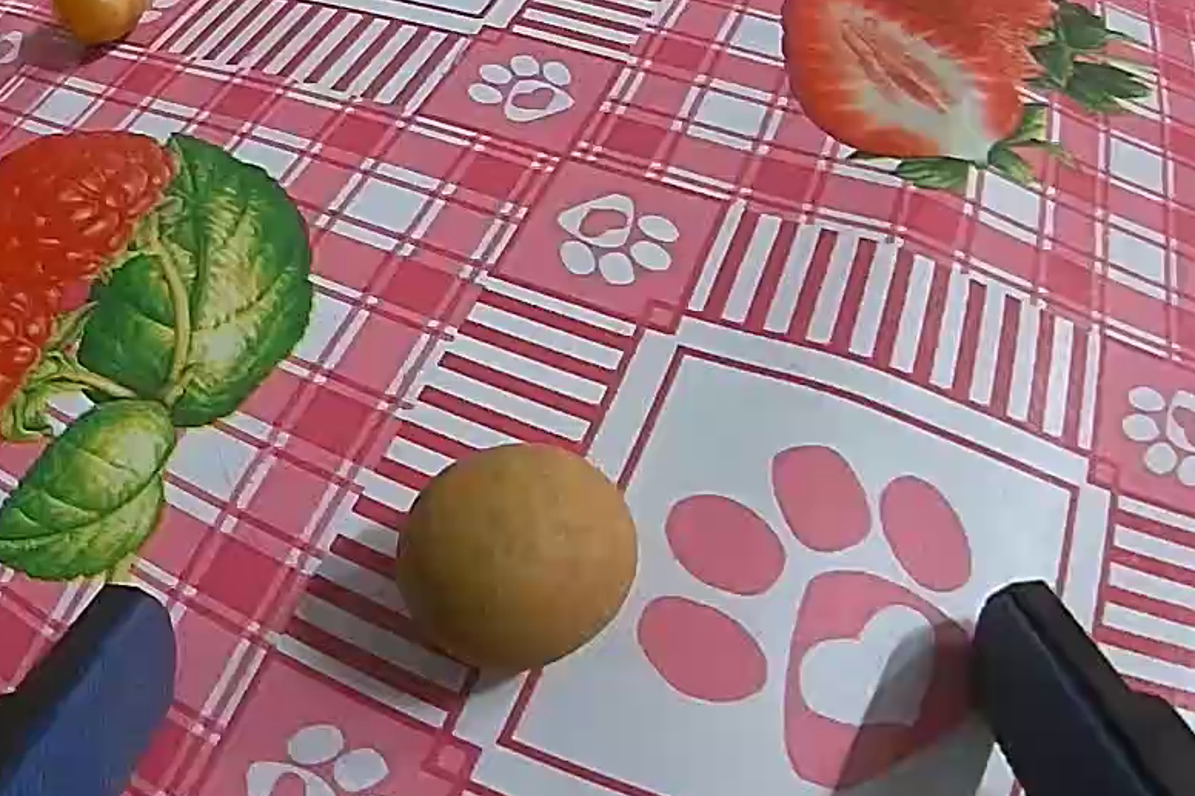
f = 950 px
With the gripper opened to 7 centimetres, will the tan round fruit fit between the fingers? True or false? true
what depth is the tan round fruit at about 9.7 centimetres
